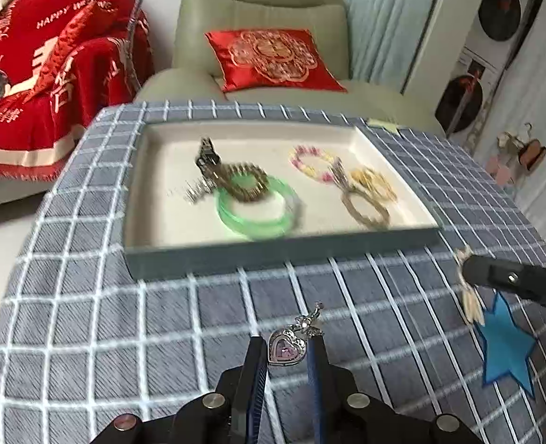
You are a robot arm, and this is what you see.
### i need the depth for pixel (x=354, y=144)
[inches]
about 16.2 in

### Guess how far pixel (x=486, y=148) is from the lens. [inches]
about 77.0 in

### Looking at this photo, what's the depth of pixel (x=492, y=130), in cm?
about 186.3 cm

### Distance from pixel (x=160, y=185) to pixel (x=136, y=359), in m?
about 0.179 m

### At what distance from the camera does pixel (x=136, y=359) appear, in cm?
about 16.1 cm

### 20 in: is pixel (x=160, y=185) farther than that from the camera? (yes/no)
no

